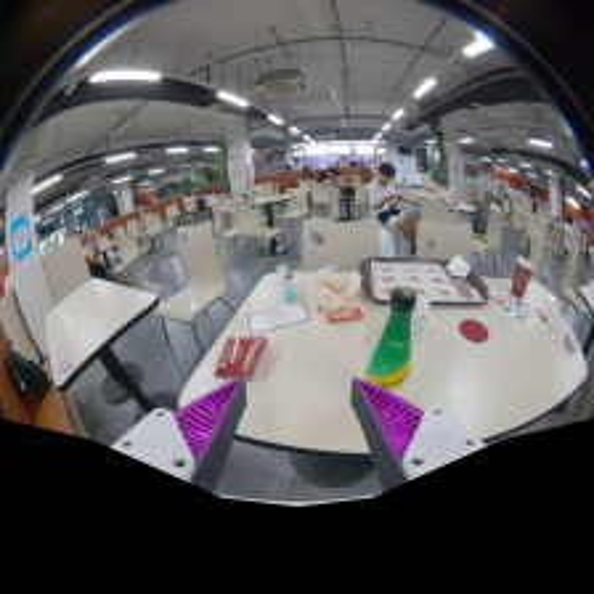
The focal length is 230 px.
<question>Find any table and give the pixel.</question>
<answer>(319, 399)</answer>
<question>the point at (330, 295) further than 110 cm from cam
Reply YES or NO.</question>
<answer>NO</answer>
<question>Give me the depth of the bottle seen at (396, 340). A rough figure will do.</question>
<answer>It's about 27 cm away.</answer>
<question>Give the pixel coordinates of the tray.</question>
<answer>(425, 279)</answer>
<question>Who is nearer to the camera, the point at (401, 224) or the point at (176, 136)?</question>
<answer>The point at (401, 224) is nearer.</answer>
